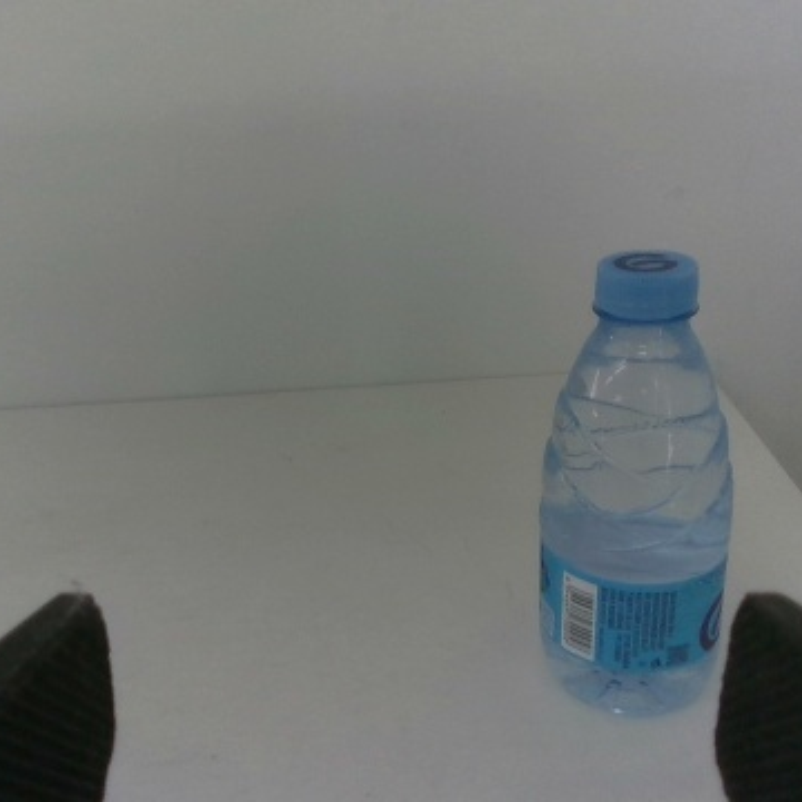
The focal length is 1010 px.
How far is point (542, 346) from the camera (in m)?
0.653
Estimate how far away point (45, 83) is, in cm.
57.2
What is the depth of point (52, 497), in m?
0.532
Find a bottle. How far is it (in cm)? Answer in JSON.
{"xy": [638, 482], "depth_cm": 33.5}
